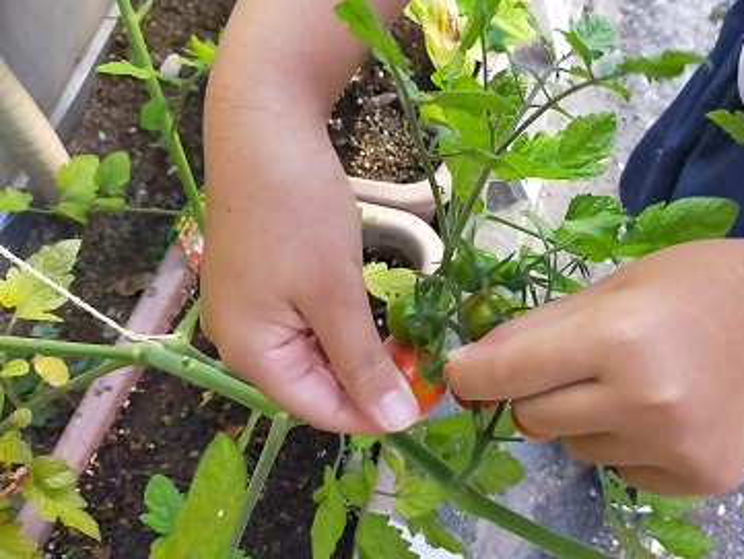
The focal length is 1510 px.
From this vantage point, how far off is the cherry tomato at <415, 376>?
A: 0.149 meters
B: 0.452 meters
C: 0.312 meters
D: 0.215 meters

B

